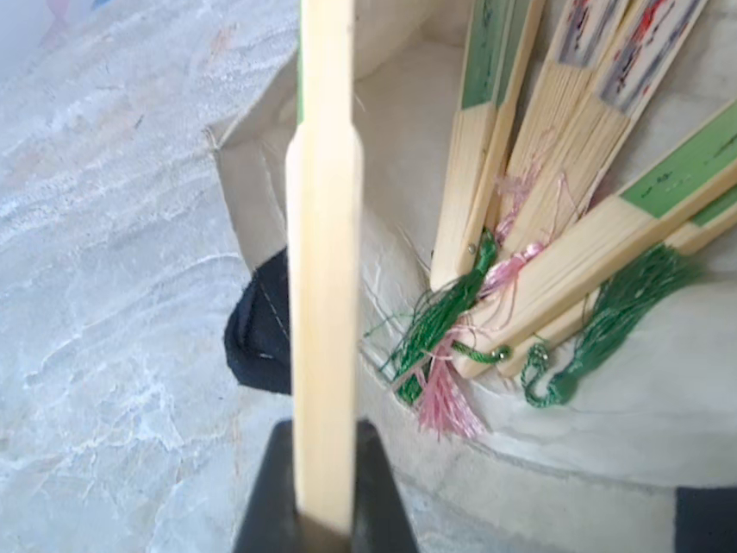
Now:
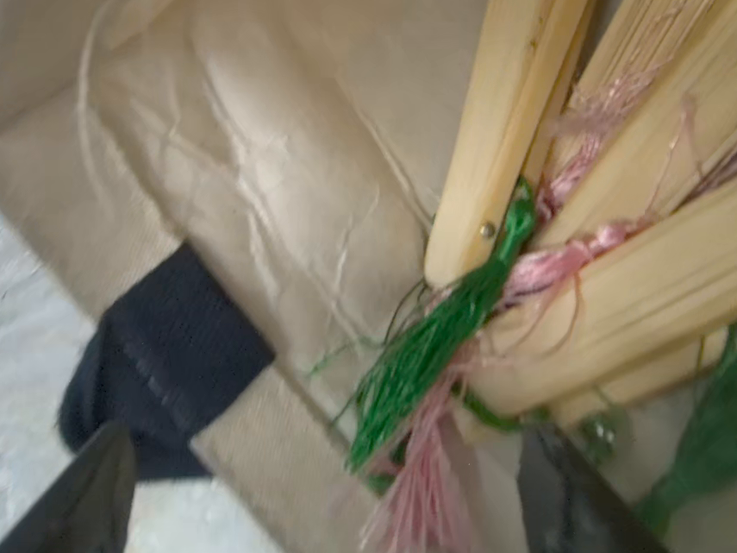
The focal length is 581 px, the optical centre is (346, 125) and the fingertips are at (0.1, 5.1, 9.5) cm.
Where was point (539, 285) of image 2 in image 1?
[497, 283]
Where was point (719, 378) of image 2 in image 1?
[596, 311]
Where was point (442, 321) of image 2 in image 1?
[449, 301]
